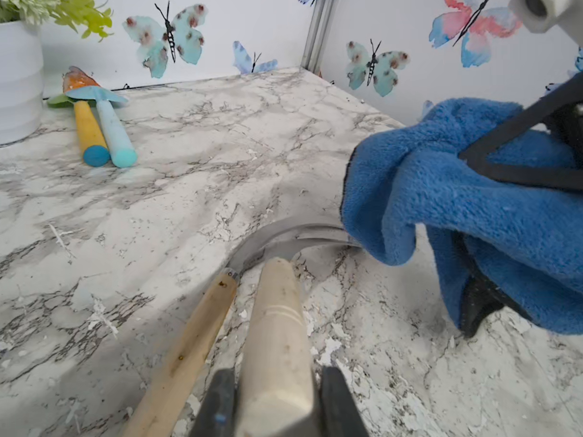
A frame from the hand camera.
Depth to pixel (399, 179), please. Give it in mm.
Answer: About 204 mm from the camera.
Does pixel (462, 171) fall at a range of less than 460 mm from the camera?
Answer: Yes.
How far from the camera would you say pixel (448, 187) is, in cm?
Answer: Close to 19.1 cm.
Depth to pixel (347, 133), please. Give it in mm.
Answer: Estimated at 542 mm.
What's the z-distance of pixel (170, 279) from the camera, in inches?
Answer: Maybe 10.2 in.
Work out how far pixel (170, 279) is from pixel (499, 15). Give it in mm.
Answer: Around 637 mm, point to point.
